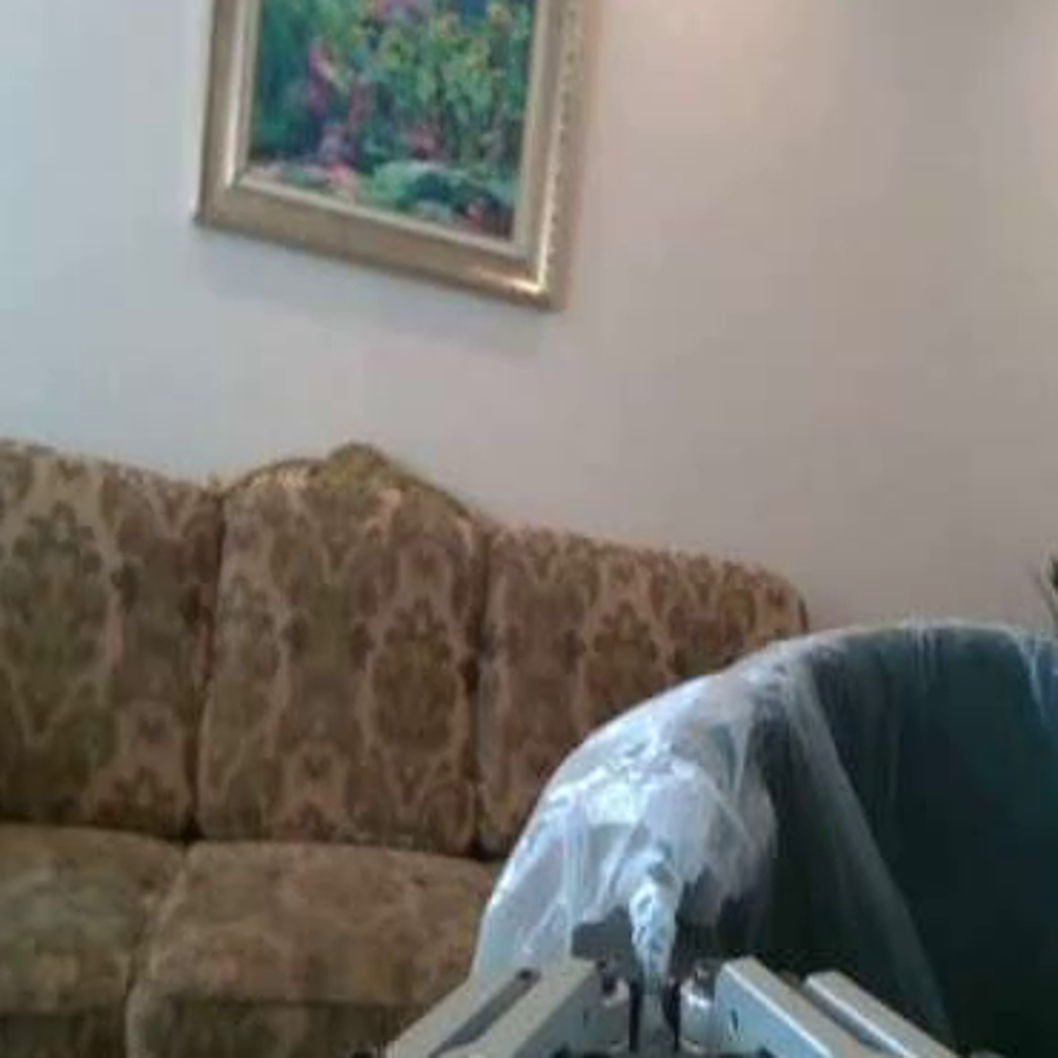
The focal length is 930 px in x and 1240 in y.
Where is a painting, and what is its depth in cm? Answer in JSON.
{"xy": [396, 78], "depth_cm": 212.9}
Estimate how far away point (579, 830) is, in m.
0.233
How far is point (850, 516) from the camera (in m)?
2.533
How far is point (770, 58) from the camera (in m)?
2.400
